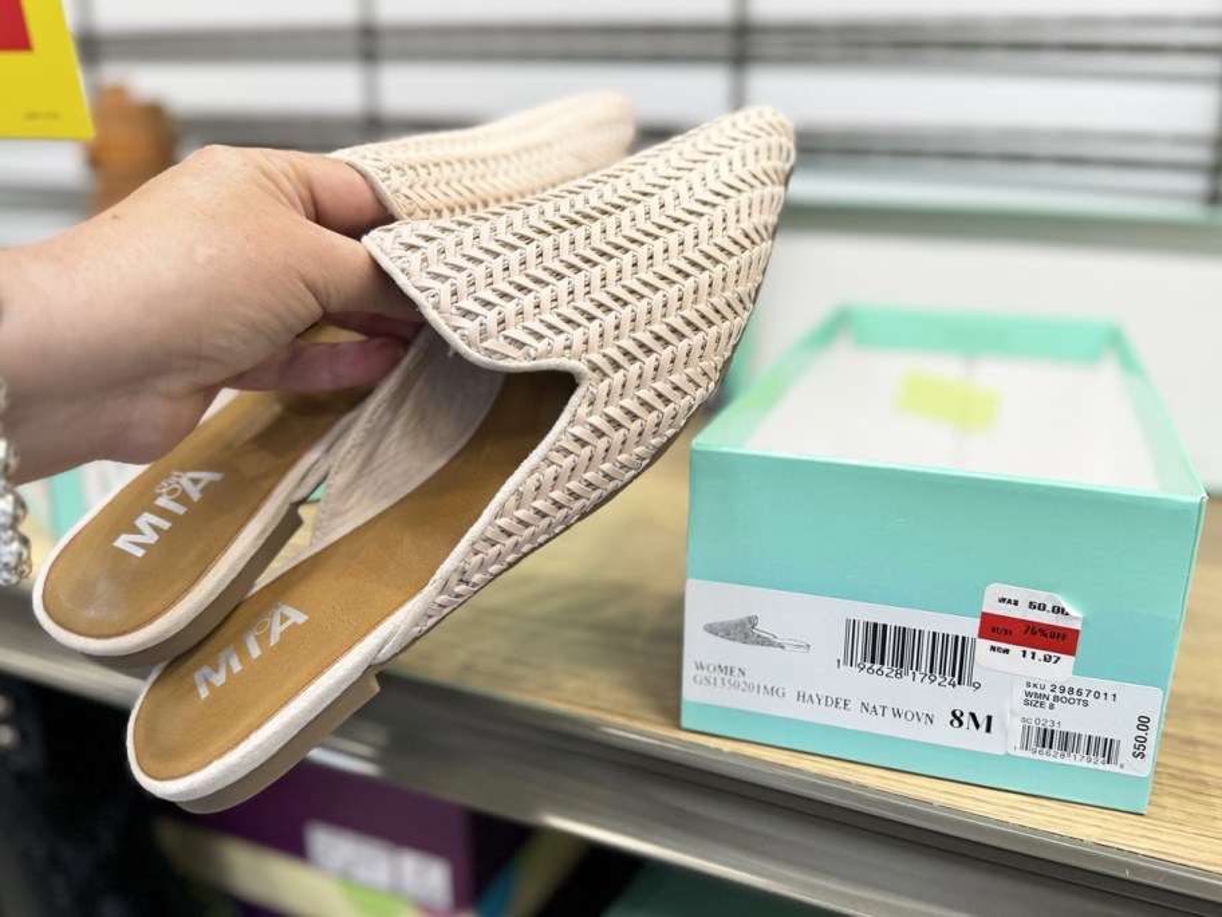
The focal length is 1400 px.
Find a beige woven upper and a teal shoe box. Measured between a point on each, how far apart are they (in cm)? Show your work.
Beige woven upper: at (603, 306), depth ~ 38.6 cm
Teal shoe box: at (943, 553), depth ~ 38.2 cm
Gap across the image ~ 11.5 cm
Depth gap = 38.6 - 38.2 = 0.4 cm
Distance = sqrt(gap across the image**2 + depth gap**2) = sqrt(11.5**2 + 0.4**2) = 11.5 cm
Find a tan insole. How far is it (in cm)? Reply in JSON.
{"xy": [334, 594], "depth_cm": 40.7}
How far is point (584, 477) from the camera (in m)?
0.388
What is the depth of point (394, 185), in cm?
40.4
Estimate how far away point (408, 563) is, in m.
0.409
